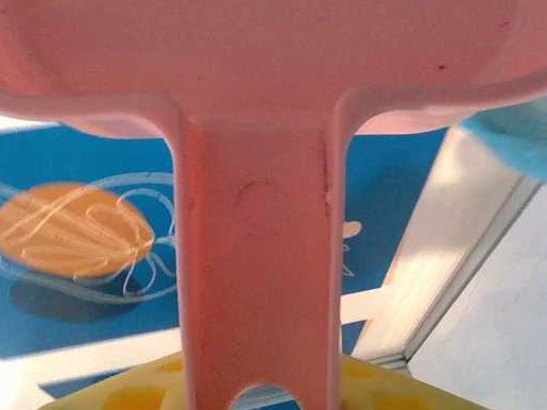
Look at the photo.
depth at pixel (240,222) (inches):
2.7
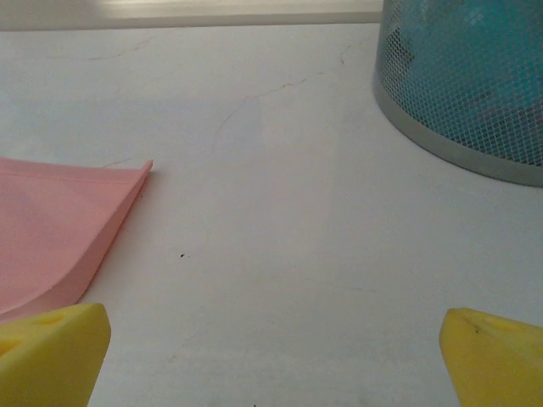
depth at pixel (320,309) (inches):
6.7
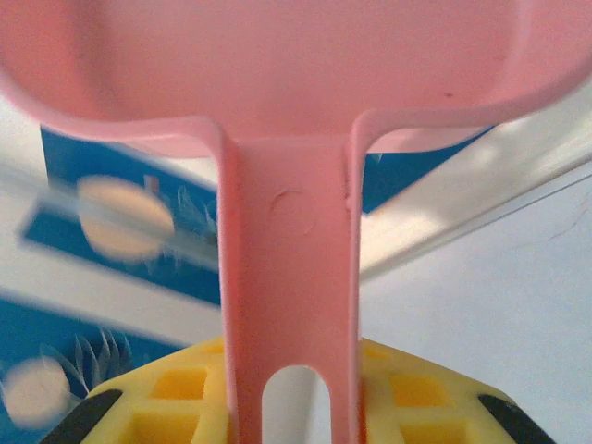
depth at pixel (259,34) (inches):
4.3
